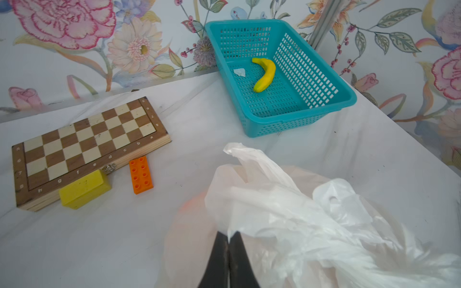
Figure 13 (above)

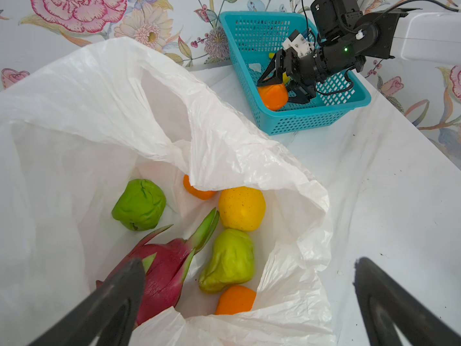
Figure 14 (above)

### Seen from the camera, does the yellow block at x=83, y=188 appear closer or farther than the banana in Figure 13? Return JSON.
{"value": "closer"}

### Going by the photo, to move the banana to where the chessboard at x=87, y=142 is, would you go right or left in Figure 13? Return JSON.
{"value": "left"}

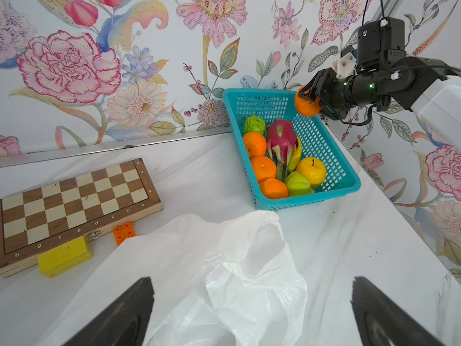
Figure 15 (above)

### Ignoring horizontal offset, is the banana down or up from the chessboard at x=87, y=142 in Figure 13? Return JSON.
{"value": "up"}

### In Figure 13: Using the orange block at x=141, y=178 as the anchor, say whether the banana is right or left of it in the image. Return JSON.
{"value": "right"}

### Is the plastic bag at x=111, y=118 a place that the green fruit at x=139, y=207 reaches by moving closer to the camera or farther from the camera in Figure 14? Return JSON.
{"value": "closer"}

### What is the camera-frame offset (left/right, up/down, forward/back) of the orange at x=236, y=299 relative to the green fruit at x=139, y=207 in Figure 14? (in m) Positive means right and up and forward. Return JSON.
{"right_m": 0.139, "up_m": -0.097, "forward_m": -0.037}

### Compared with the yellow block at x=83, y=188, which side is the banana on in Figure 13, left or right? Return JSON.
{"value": "right"}

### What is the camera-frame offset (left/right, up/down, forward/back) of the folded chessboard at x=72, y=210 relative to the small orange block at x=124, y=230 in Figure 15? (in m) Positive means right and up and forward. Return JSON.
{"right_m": -0.080, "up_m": 0.038, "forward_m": -0.020}

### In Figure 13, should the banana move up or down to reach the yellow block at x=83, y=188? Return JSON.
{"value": "down"}

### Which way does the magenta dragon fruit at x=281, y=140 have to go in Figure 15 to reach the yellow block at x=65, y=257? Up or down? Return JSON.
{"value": "down"}

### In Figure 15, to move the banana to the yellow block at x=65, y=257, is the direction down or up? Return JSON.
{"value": "down"}

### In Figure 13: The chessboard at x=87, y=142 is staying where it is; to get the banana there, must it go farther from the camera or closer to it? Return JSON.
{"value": "closer"}

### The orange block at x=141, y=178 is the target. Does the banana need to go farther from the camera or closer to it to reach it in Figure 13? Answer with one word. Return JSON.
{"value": "closer"}

